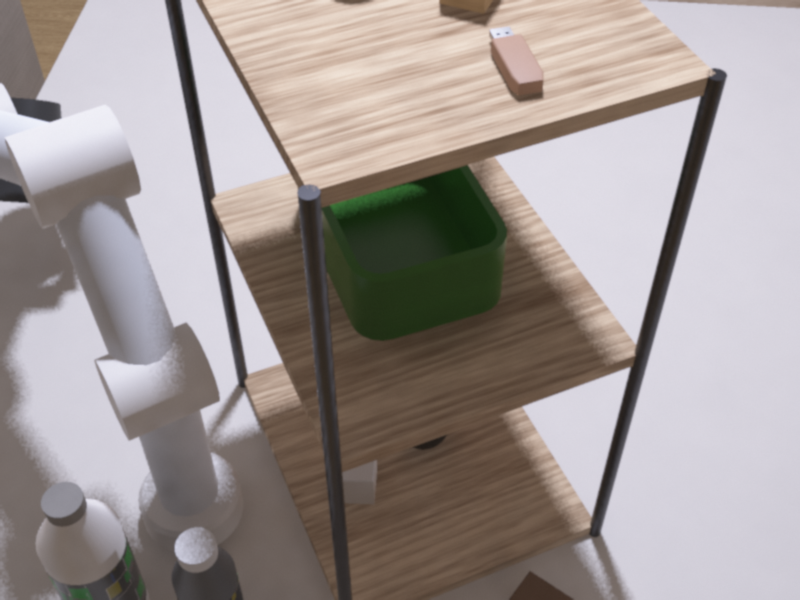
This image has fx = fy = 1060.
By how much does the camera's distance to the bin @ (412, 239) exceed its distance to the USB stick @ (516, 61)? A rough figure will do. 26 centimeters
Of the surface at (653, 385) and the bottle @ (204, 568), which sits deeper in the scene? the surface at (653, 385)
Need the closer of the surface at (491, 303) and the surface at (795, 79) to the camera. the surface at (491, 303)
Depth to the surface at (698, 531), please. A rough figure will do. 95 centimeters
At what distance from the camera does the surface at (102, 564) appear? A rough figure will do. 80 centimeters
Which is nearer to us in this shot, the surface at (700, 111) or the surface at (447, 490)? the surface at (700, 111)
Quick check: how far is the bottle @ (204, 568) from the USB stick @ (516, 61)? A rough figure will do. 44 centimeters
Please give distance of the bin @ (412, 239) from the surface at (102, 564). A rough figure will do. 34 centimeters
